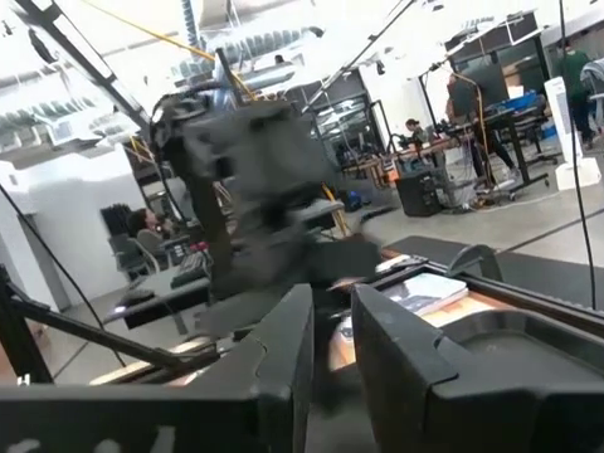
From this vantage point, how far off is point (467, 102)? [feet] 13.5 ft.
Point (311, 74) — depth? [feet] 16.1 ft.
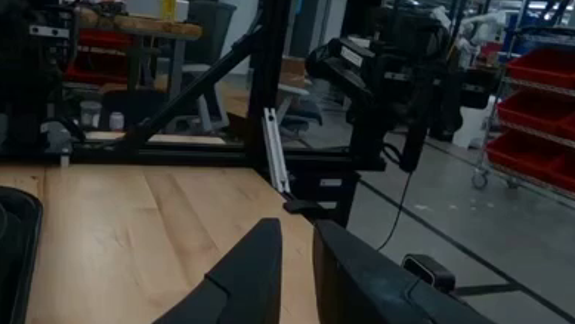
From this vantage point, how far off is point (553, 160)? [feet] 10.1 ft.
Point (189, 36) — depth? [feet] 7.3 ft.
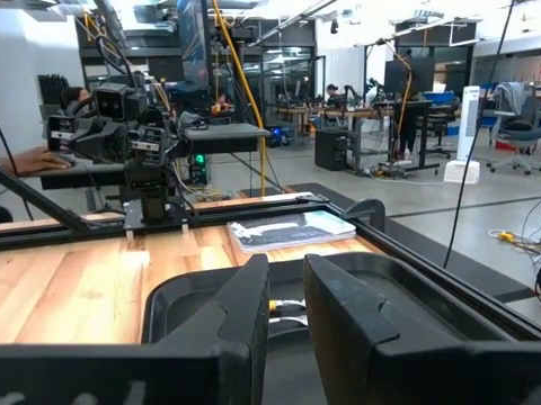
From this vantage point, how far off is point (58, 212)? [feet] 2.2 ft.
Point (311, 219) — depth? [feet] 2.5 ft.
